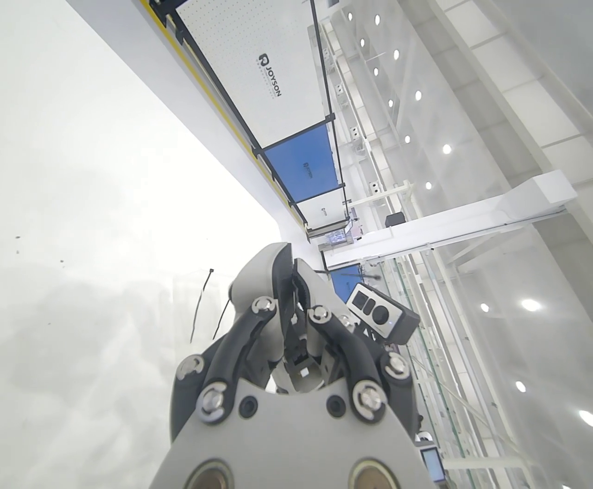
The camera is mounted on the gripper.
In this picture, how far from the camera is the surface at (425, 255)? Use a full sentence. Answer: As far as I can tell, the surface at (425, 255) is 4.97 metres from the camera.
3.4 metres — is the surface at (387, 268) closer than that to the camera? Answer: No.
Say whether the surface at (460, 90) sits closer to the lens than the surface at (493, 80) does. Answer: No.
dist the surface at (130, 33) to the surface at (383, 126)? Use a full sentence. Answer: The 3D distance between the surface at (130, 33) and the surface at (383, 126) comes to 5.52 metres.
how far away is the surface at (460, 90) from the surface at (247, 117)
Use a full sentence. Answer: As the crow flies, the surface at (247, 117) to the surface at (460, 90) is 3.61 metres.
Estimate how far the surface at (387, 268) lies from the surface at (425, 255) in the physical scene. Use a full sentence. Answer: The real-world distance between the surface at (425, 255) and the surface at (387, 268) is approximately 0.90 metres.
